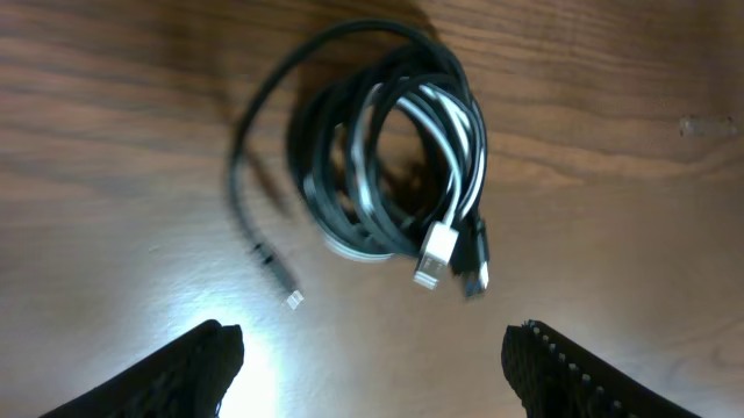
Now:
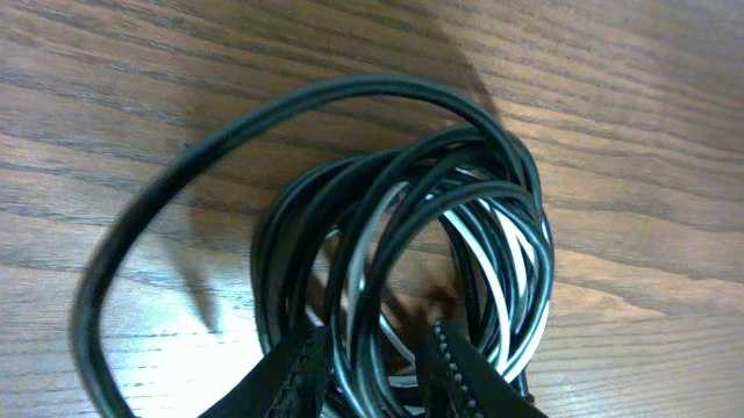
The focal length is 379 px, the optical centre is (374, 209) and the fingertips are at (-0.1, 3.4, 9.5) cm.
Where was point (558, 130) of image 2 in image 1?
[499, 46]
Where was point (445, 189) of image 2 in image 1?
[403, 83]
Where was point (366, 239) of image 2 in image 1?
[361, 123]
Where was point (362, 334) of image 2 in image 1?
[368, 164]
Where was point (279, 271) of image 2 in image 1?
[314, 149]
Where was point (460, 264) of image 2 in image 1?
[423, 140]
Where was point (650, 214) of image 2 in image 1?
[570, 107]
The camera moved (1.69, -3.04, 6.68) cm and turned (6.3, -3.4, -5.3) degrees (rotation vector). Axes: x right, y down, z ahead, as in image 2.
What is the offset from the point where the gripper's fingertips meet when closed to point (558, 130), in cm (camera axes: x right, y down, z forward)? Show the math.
In image 1: (499, 46)
Lens distortion: small
Corrected for the turn = (499, 46) rotated by (-6.3, 3.4, 5.3) degrees = (532, 103)
Shift in y = 103 - 130 = -27 px
Pixels from centre = 103 - 209 = -106 px
Depth = (focal length * move down - pixels from centre * move ahead) / shift = (379 * (-3.04) - (-106) * 6.68) / (-27) = (-1152.16 - (-708.08)) / (-27) = -444.08 / (-27) = 16.4 cm
Right of the camera = (x - centre x) * depth / focal length = (558 - 374) * 16.4 / 379 = 8.0 cm
Down from the camera = (y - centre y) * depth / focal length = (130 - 209) * 16.4 / 379 = -3.4 cm
From the fingertips = (right, down, depth) - fingertips = (8.0, -3.4, 16.4) - (-0.1, 3.4, 9.5) = (8.1, -6.8, 6.9) cm
Would the fingertips close on that exact spot? no
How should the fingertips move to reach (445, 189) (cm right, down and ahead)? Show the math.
In image 1: (403, 83)
Lens distortion: small
Corrected for the turn = (403, 83) rotated by (-6.3, 3.4, 5.3) degrees = (434, 131)
Shift in y = 131 - 189 = -58 px
Pixels from centre = 131 - 209 = -78 px
Depth = (focal length * move down - pixels from centre * move ahead) / shift = (379 * (-3.04) - (-78) * 6.68) / (-58) = (-1152.16 - (-521.04)) / (-58) = -631.12 / (-58) = 10.9 cm
Right of the camera = (x - centre x) * depth / focal length = (445 - 374) * 10.9 / 379 = 2.0 cm
Down from the camera = (y - centre y) * depth / focal length = (189 - 209) * 10.9 / 379 = -0.6 cm
From the fingertips = (right, down, depth) - fingertips = (2.0, -0.6, 10.9) - (-0.1, 3.4, 9.5) = (2.1, -4.0, 1.4) cm
Would the fingertips close on that exact spot? no
